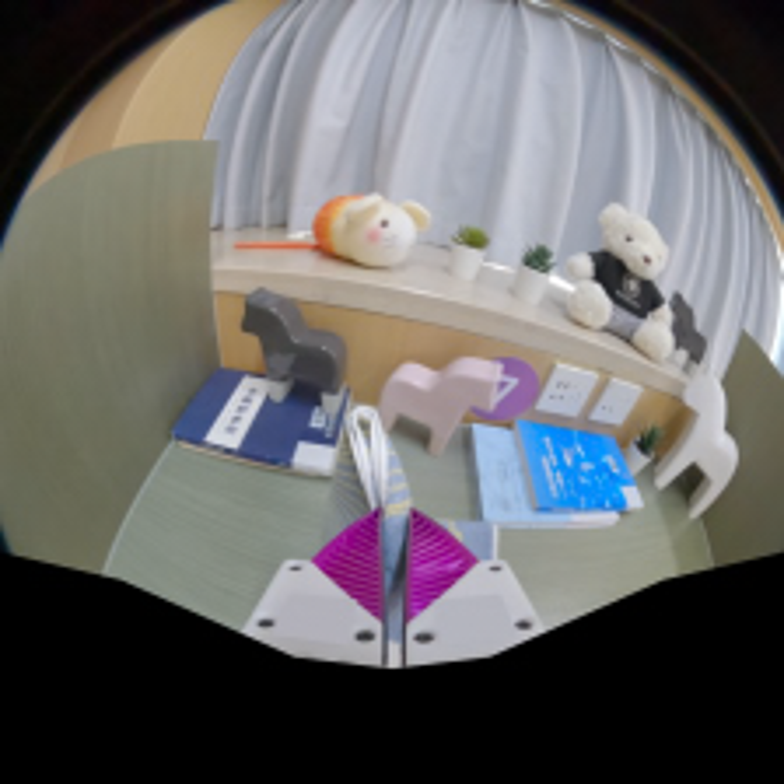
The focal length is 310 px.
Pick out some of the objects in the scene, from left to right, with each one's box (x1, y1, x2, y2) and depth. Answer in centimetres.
- bright blue book: [172, 368, 350, 476], 37.6 cm
- orange and white plush toy: [238, 192, 430, 266], 37.3 cm
- dark gray horse figurine: [242, 287, 346, 396], 35.6 cm
- pink horse figurine: [378, 357, 500, 455], 37.9 cm
- small potted plant: [448, 224, 490, 280], 45.6 cm
- purple round sign: [472, 357, 539, 420], 44.1 cm
- light blue book: [472, 424, 620, 528], 36.1 cm
- small potted plant: [511, 245, 553, 304], 43.2 cm
- bright blue book: [514, 420, 640, 511], 40.1 cm
- white electrical socket: [536, 364, 598, 416], 42.8 cm
- white teddy bear: [567, 203, 676, 360], 39.6 cm
- white electrical socket: [588, 378, 640, 424], 42.1 cm
- small potted plant: [623, 424, 665, 476], 41.1 cm

